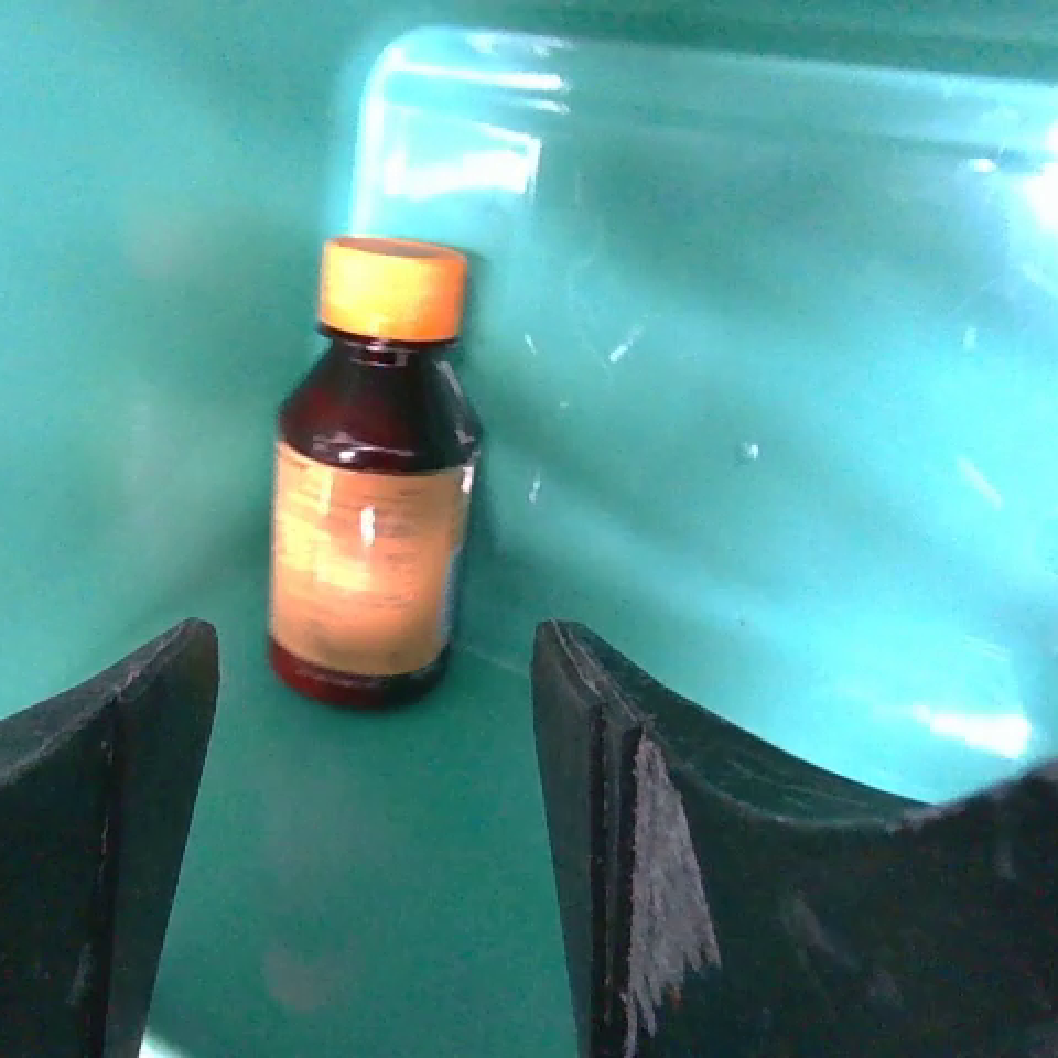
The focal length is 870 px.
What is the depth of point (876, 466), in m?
0.168
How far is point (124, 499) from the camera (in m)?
0.168
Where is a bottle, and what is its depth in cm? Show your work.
Pixel: (378, 428)
Endpoints: (277, 466), (473, 479)
Span in pixels = √((473 − 277)² + (479 − 466)²) = 196 px
Real span ≈ 4.1 cm
Distance from the camera = focal length × real span ÷ span in pixels = 870 × 4.1 ÷ 196 = 18.2 cm
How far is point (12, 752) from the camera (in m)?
0.086
